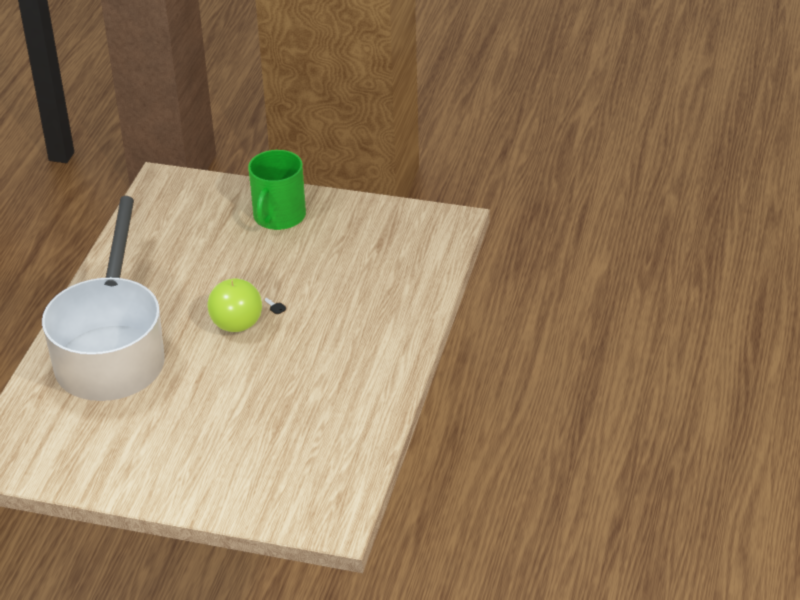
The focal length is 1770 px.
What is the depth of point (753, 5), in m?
5.090
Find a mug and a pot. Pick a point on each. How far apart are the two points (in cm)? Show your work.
Mug: at (277, 189), depth ≈ 283.1 cm
Pot: at (106, 328), depth ≈ 270.3 cm
Difference across the image ≈ 33.5 cm
Depth difference = 283.1 - 270.3 = 12.8 cm
Straight-line distance = √(difference across the image² + depth difference²) = √(33.5² + 12.8²) = 35.9 cm
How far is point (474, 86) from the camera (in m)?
4.810
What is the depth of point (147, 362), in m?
2.582
